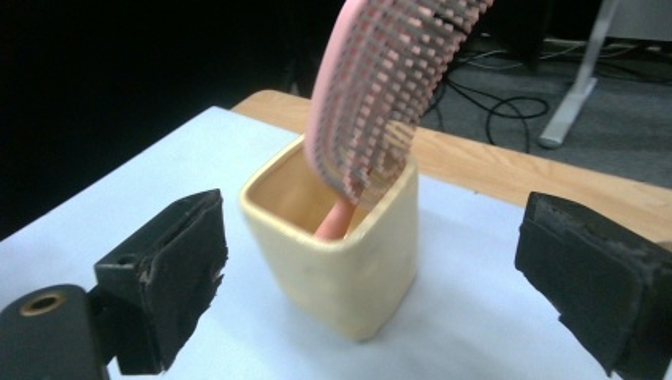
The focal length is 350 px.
Query: distance from camera to the spot at <447, 114> in meters? Return JSON.
Result: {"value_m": 1.488}
Query: Compute the depth of the spot at <473, 352> in camera coordinates. [meters] Return JSON.
Result: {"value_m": 0.213}
Query: What distance separates the spot at <339, 157> from the camera in meters? Return JSON.
Result: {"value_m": 0.152}
